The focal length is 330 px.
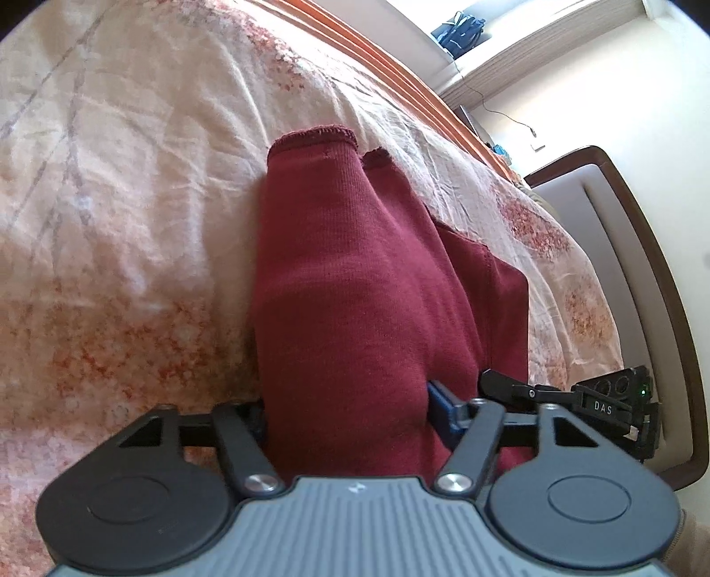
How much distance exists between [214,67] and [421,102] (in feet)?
2.824

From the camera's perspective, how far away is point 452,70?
180.5cm

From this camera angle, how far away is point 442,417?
10.5 cm

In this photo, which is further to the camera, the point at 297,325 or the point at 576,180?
the point at 576,180

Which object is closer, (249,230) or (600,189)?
(249,230)

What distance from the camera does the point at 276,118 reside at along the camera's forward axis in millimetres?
155

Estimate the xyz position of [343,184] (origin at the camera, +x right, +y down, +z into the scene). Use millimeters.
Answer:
(-5, -49, 125)

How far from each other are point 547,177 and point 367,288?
181.0cm

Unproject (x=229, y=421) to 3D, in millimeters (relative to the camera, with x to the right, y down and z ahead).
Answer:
(-37, 33, 84)

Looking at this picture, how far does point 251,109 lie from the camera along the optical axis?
0.467 ft

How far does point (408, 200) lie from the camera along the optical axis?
0.192 meters

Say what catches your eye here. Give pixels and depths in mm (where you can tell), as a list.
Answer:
- bedsheet (133, 178)
- maroon garment (346, 284): 110 mm

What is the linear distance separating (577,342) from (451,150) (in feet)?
1.348

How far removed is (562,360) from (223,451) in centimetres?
48.5

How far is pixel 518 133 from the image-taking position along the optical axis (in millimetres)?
1701

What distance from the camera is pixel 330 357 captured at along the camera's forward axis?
104 mm

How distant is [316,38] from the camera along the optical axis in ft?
1.786
